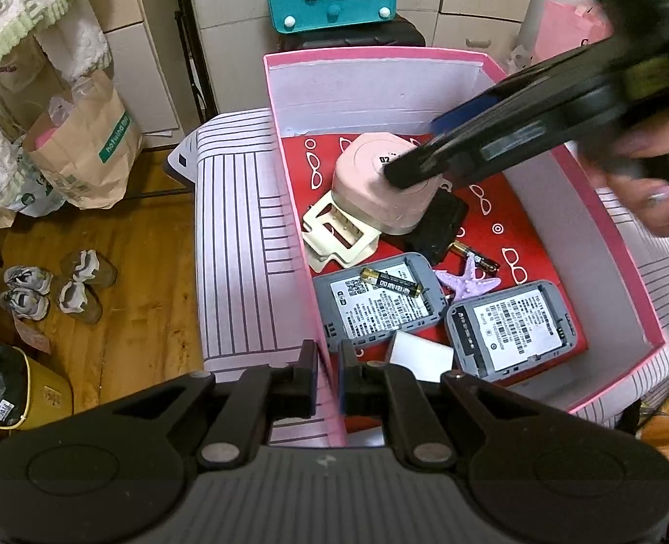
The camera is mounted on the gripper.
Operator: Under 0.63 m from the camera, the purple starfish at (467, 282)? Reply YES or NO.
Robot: YES
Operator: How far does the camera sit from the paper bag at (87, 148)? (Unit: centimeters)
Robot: 76.4 cm from the camera.
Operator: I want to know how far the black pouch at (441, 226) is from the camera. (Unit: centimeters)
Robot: 26.9 cm or so.
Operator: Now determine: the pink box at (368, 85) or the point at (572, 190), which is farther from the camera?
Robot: Probably the pink box at (368, 85).
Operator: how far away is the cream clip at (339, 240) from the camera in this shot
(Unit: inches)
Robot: It's 10.4 in away.
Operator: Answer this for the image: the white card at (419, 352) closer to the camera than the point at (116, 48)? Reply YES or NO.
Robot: YES
